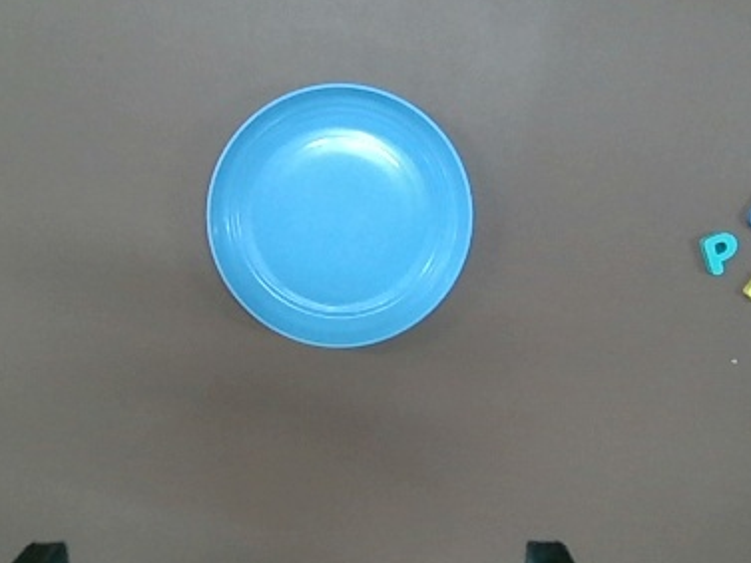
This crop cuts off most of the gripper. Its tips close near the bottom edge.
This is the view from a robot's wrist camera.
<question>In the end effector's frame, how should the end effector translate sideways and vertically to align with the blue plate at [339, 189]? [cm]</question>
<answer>Right 0.3 cm, then up 8.4 cm.</answer>
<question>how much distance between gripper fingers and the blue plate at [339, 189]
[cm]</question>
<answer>44.1 cm.</answer>
